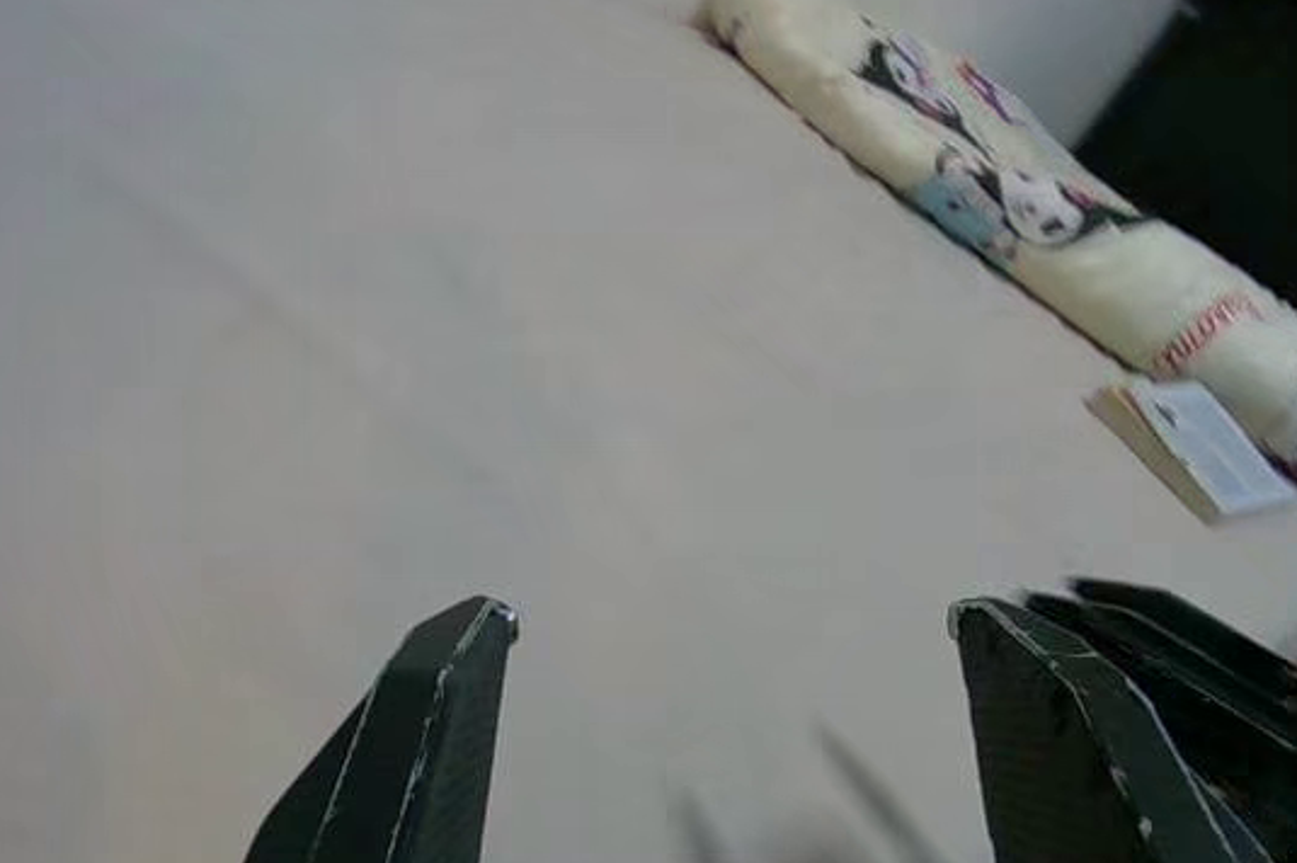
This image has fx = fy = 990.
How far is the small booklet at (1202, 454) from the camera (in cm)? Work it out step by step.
Physical size: about 14.2 cm
Edges: (1130, 382), (1260, 512)
Size in pixels = sqrt((1260 - 1130)^2 + (512 - 382)^2) = 184 px
Depth = focal length * physical size / size in pixels = 990 * 14.2 / 184 = 76.4 cm
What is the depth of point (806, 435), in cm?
51.5
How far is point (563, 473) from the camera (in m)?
0.391
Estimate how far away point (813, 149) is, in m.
0.964
